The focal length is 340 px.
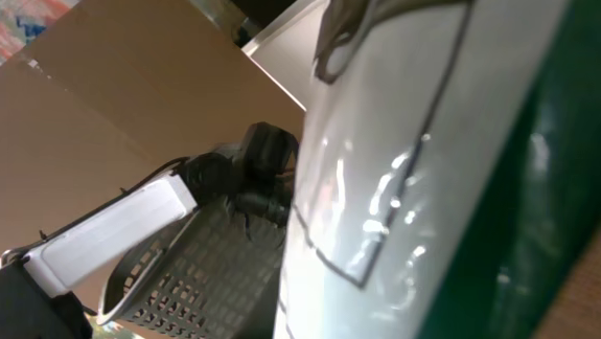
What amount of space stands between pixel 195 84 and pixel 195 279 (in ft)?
2.217

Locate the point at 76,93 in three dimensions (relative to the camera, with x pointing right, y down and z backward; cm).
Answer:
(-64.1, -21.8, -96.8)

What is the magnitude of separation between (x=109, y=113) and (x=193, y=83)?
0.866ft

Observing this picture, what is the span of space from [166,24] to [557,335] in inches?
46.12

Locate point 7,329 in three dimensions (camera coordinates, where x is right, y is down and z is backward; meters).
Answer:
(-0.293, 0.159, -0.344)

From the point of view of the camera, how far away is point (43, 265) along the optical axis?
368 millimetres

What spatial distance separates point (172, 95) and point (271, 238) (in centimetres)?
60.1

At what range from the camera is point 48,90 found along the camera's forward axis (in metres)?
0.945

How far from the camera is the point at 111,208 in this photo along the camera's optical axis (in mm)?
404

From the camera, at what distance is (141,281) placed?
1.840 ft

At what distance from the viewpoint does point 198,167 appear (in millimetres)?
434

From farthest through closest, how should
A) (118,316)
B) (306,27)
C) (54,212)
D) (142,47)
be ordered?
(142,47), (54,212), (306,27), (118,316)

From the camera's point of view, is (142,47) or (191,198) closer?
(191,198)

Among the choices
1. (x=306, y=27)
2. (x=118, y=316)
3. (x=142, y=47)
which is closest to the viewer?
(x=118, y=316)

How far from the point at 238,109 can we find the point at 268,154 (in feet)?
2.329

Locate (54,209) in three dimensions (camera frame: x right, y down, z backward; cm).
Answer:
(-68.6, 11.2, -95.0)

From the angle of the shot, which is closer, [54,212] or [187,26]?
[54,212]

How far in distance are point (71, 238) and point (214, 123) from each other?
29.98 inches

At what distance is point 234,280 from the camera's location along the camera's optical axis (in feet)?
2.334

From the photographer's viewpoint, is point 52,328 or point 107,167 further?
point 107,167

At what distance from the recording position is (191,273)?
24.47 inches

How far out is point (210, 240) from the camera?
2.066 ft

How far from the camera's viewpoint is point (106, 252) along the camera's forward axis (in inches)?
15.86
